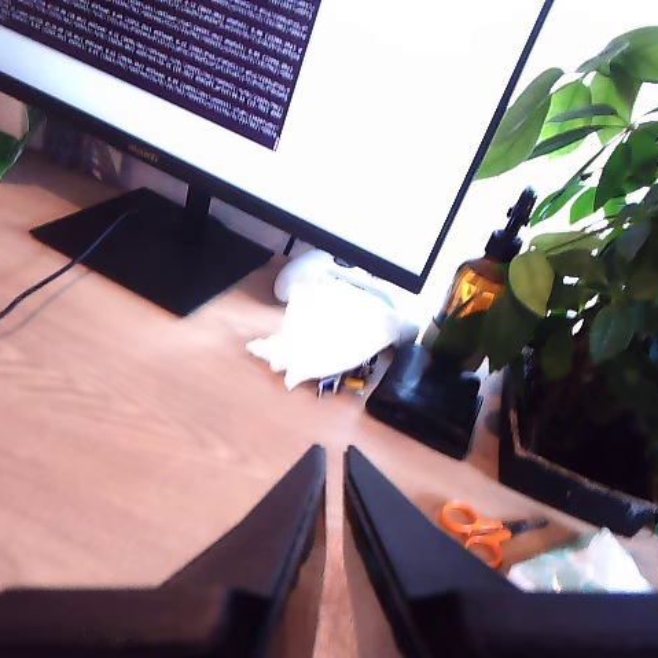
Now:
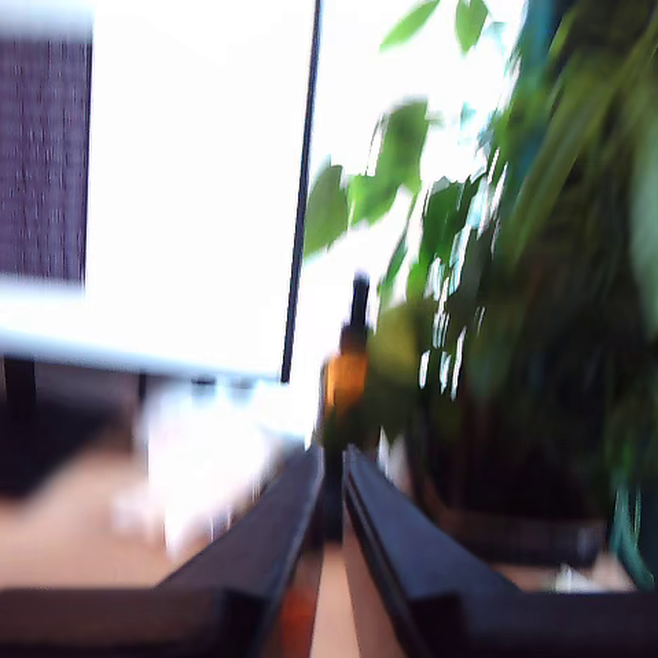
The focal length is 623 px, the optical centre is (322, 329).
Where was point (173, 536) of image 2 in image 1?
[290, 385]
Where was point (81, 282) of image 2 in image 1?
[274, 146]
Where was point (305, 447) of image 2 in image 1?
[416, 338]
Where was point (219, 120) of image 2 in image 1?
[440, 24]
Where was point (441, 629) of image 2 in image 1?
on the gripper
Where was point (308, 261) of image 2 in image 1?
[477, 182]
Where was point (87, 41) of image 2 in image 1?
out of view
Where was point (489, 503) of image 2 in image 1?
[565, 444]
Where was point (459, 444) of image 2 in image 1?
[557, 386]
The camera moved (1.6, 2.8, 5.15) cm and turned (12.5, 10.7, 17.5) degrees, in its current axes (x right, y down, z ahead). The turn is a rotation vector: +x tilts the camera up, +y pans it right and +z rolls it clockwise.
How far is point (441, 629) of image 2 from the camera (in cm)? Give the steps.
Same point in image 1: it moves with the camera, so can't triangulate
Depth by eye ≈ 6.1 cm
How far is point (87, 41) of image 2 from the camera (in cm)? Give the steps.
Same point in image 1: out of view, so can't triangulate
Depth by eye ≈ 43.6 cm
